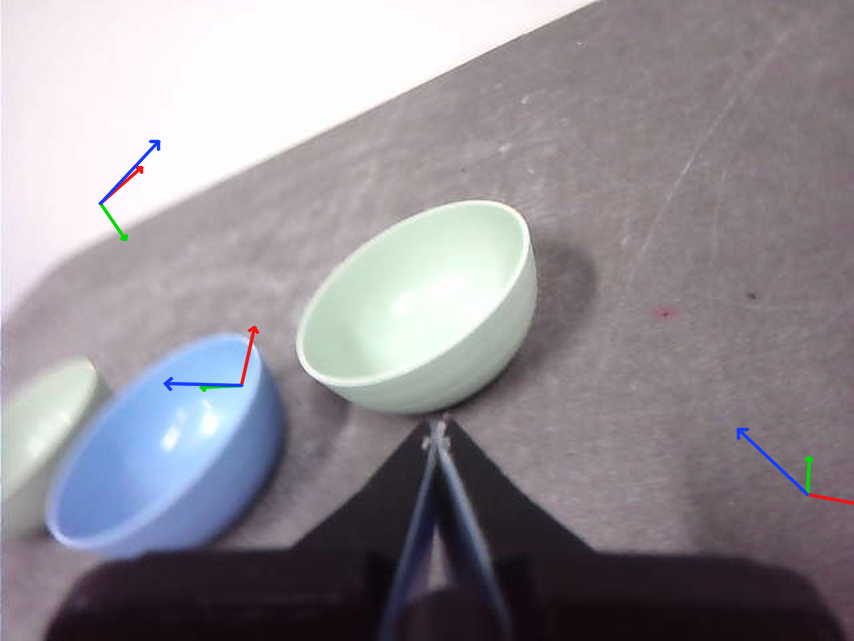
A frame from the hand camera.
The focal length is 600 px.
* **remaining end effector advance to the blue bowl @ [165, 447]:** 21.7 cm.
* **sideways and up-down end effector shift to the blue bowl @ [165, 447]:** Left by 17.4 cm, down by 14.5 cm.
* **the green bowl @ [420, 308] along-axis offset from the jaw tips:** 23.9 cm.
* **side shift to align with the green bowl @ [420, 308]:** Left by 1.0 cm.
